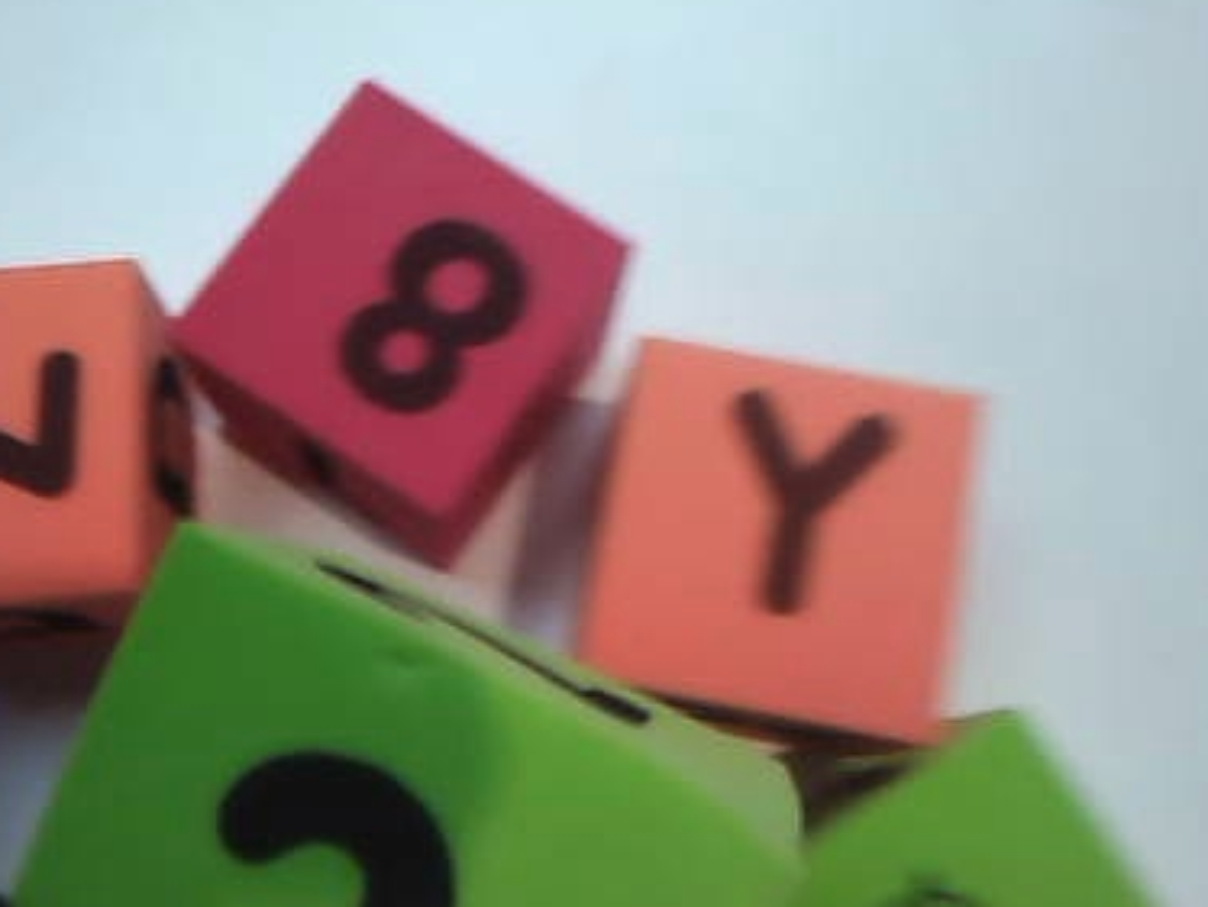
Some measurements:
If I tell someone to run a cable straight from the camera to one object, which needs less cable, the orange block at <780, 530> or the lime-green block at <379, 876>?
The lime-green block
Suppose the lime-green block at <379, 876> slid a tiny bit right within the picture. Would its on-screen distance from the orange block at <780, 530> grow?
No
After spinning the image half a turn, is the lime-green block at <379, 876> on the right-hand side?
Yes
Would the orange block at <780, 530> take up less of the picture if it were relocated to the lime-green block at <379, 876>'s position?
No
